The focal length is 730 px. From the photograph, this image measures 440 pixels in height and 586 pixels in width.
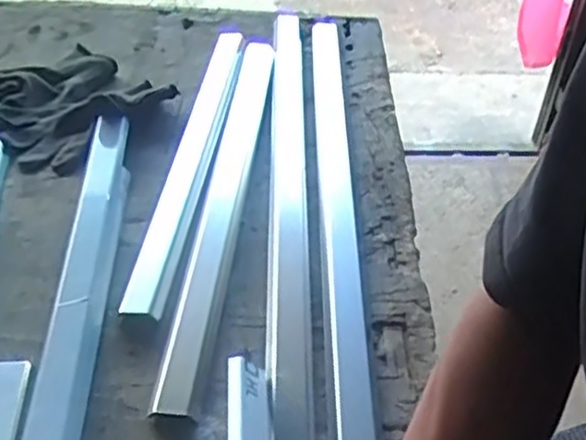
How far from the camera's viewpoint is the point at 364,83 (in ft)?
3.374

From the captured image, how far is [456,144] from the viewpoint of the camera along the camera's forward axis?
233.1 cm

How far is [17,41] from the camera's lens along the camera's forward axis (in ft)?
3.634

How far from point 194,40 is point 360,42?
0.258 metres

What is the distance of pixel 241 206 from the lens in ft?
2.707

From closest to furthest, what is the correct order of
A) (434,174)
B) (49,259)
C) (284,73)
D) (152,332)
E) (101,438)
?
(101,438) → (152,332) → (49,259) → (284,73) → (434,174)

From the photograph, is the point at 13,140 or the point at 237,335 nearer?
the point at 237,335

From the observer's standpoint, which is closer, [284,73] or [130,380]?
[130,380]

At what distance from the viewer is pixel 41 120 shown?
93.3 cm

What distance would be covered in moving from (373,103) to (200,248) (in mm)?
359

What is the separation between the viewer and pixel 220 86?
38.37 inches

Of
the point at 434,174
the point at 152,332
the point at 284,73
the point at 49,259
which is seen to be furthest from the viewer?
the point at 434,174

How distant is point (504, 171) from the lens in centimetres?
218.8

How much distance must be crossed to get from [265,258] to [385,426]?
0.745 ft

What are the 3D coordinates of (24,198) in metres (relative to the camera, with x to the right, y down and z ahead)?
(-0.307, -0.025, 0.843)

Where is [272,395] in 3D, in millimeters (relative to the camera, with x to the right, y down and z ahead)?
(-17, 151, 631)

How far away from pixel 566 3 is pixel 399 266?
1530 millimetres

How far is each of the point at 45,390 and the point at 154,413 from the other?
9.7 centimetres

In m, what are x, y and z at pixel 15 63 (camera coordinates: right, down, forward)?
(-0.386, -0.218, 1.025)

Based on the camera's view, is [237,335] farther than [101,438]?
Yes

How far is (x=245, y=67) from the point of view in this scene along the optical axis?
1.027 m

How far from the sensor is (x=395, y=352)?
2.272 ft

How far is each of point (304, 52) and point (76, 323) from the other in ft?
1.831
